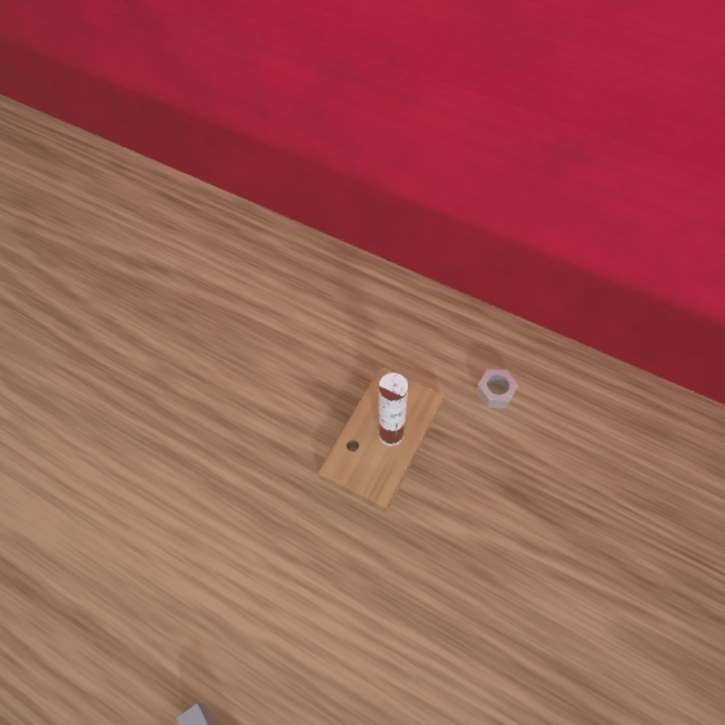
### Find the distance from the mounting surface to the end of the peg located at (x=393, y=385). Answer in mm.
56

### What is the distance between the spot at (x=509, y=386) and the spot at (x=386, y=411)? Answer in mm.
88

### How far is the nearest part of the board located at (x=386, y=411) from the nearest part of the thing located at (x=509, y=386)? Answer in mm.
20

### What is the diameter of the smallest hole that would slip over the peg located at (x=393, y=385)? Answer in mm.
13

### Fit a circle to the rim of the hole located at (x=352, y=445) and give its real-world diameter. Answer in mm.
7

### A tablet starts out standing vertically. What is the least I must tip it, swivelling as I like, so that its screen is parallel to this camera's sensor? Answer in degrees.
60

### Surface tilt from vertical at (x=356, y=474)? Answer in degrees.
90

